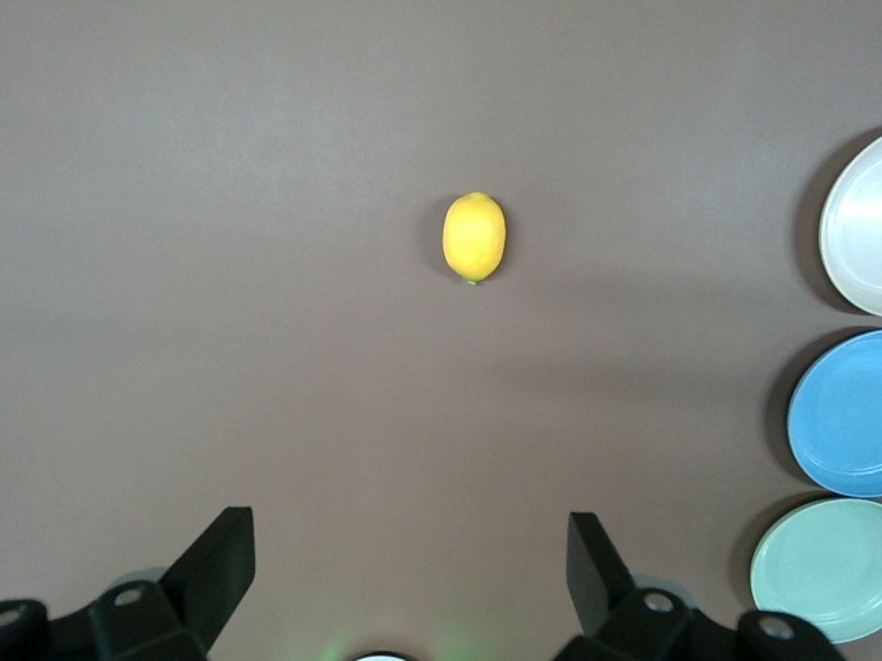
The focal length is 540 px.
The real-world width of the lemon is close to 6.1 centimetres.
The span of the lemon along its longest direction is 9.2 centimetres.
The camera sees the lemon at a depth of 51.3 centimetres.
